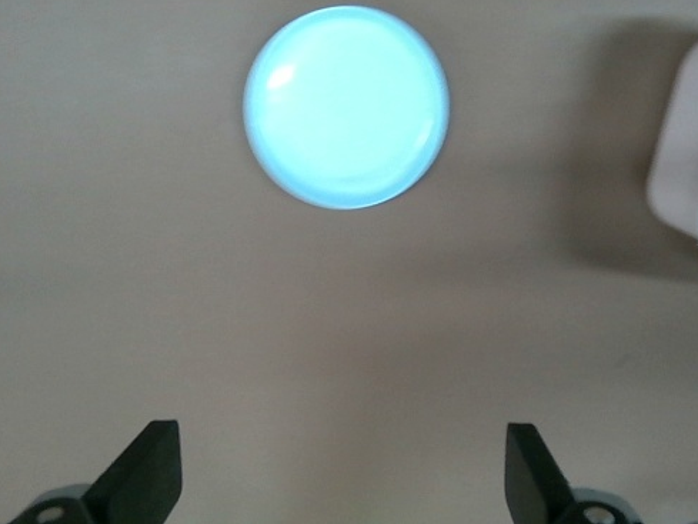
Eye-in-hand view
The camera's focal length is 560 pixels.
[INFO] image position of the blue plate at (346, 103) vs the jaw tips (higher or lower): higher
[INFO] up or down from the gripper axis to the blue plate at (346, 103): up
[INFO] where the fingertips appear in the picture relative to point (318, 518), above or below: above
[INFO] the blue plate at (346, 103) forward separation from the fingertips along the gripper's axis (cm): 38
